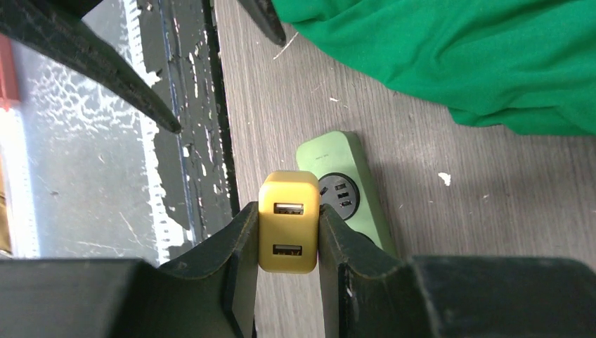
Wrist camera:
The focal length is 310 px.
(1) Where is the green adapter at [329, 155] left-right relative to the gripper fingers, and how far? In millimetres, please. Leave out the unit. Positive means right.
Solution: 30
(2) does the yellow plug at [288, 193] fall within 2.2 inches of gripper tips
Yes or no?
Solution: yes
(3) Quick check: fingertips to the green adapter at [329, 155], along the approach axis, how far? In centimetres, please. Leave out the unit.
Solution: 7.3
